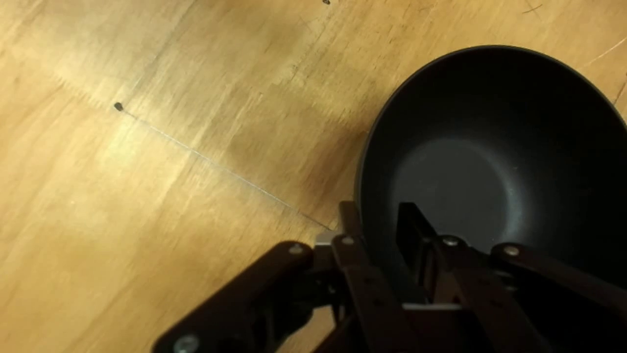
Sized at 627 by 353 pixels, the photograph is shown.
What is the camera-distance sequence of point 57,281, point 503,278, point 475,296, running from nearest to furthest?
1. point 475,296
2. point 503,278
3. point 57,281

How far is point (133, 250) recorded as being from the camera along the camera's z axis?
0.23 metres

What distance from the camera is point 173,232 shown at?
0.778 feet

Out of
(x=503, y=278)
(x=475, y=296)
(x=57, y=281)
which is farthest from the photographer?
(x=57, y=281)

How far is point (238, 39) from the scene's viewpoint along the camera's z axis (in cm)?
25.2

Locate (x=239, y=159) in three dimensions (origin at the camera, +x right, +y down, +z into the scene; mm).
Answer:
(-52, -13, 245)

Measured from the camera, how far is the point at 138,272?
233 mm

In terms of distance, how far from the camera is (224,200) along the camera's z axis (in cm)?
24.2

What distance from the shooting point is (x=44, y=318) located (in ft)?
0.74

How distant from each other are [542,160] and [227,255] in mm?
203

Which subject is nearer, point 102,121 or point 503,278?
point 503,278

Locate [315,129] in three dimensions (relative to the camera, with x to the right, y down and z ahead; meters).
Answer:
(0.000, -0.034, 0.252)

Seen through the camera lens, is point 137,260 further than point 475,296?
Yes

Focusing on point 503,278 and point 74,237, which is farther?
point 74,237

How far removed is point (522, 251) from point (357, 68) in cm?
17.7

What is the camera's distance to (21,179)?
231 mm

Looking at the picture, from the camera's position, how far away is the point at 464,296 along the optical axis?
0.09 metres

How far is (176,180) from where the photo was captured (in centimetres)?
24.0

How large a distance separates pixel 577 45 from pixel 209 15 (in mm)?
276

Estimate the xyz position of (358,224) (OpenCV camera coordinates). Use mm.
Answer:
(17, 19, 146)

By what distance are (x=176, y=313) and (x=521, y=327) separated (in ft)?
0.70

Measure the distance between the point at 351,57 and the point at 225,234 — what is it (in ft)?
0.50

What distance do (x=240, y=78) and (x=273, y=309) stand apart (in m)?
0.19
